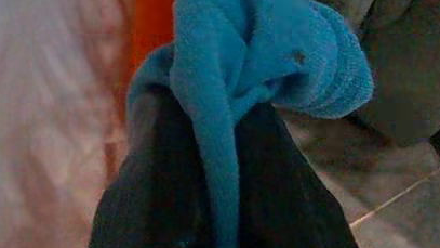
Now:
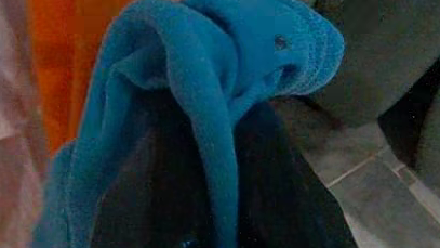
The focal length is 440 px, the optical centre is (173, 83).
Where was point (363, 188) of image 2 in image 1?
[418, 210]
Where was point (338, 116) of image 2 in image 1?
[389, 135]
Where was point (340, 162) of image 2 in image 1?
[391, 183]
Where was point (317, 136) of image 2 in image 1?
[367, 156]
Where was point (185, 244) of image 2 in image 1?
on the gripper
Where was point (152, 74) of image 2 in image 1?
moved
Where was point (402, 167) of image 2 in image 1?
out of view
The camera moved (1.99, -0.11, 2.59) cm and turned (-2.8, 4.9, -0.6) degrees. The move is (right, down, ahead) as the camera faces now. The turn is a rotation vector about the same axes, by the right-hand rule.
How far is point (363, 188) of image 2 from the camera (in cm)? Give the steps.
Same point in image 1: (418, 210)
Lens distortion: small
With the camera's turn undone = (418, 210) rotated by (2.8, -4.9, 0.6) degrees = (367, 184)
Parallax in x = 367 - 363 = 4 px, too small to triangulate
Depth by eye ≈ 85.6 cm
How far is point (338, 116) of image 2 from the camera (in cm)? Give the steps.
Same point in image 1: (389, 135)
Lens distortion: small
With the camera's turn undone = (389, 135) rotated by (2.8, -4.9, 0.6) degrees = (343, 114)
Parallax in x = 343 - 338 = 5 px, too small to triangulate
Depth by eye ≈ 88.4 cm
